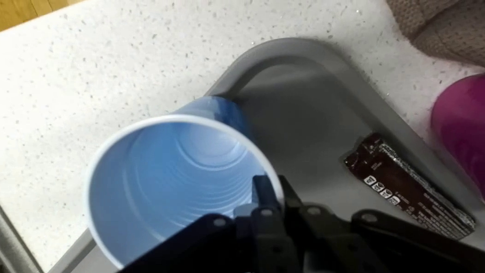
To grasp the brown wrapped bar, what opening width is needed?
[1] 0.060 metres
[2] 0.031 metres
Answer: 2
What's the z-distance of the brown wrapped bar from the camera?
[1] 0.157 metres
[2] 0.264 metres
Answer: 2
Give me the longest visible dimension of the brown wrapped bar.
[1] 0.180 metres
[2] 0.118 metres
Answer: 2
